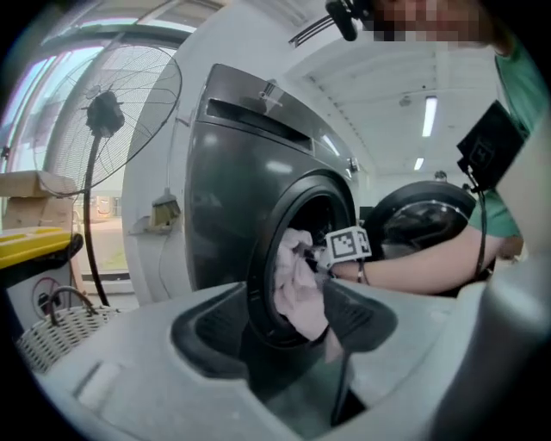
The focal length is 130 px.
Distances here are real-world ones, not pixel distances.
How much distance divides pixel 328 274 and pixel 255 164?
0.274 meters

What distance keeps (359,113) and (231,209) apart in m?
3.146

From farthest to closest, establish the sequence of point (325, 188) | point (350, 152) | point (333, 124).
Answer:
1. point (333, 124)
2. point (350, 152)
3. point (325, 188)

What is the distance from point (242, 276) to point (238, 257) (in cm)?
3.1

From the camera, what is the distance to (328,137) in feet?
0.955

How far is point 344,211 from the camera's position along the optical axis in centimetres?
42.0

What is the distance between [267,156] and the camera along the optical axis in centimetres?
17.5

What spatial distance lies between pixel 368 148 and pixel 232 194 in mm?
4495

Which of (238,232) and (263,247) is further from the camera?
(263,247)

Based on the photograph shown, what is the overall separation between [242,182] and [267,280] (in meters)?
0.153

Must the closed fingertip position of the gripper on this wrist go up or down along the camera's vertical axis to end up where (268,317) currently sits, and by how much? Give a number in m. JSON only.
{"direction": "down", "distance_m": 0.131}

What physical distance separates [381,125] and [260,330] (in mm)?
3691

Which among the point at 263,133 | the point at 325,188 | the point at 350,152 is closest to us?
the point at 263,133

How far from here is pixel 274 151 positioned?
18.1 cm

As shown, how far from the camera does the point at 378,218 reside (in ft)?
1.292

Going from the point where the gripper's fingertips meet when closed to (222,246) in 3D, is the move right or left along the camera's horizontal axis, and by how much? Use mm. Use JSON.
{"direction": "left", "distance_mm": 80}

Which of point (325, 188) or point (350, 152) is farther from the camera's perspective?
point (350, 152)

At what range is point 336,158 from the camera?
31.9 centimetres

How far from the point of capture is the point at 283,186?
198 mm

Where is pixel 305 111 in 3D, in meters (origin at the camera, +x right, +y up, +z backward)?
(0.051, 0.227, -0.228)

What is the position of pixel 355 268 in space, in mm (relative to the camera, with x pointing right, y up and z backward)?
(157, -108, -245)

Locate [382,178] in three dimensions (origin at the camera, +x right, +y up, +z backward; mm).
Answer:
(4207, 1633, -4465)

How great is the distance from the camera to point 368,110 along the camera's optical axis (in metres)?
1.758

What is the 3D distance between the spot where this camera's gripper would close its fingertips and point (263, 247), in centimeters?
8.5

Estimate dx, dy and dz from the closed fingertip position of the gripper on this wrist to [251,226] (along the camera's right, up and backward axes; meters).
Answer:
(-0.047, 0.041, -0.061)

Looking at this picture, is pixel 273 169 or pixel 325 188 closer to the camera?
pixel 273 169

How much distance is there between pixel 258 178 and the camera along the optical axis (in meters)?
0.170
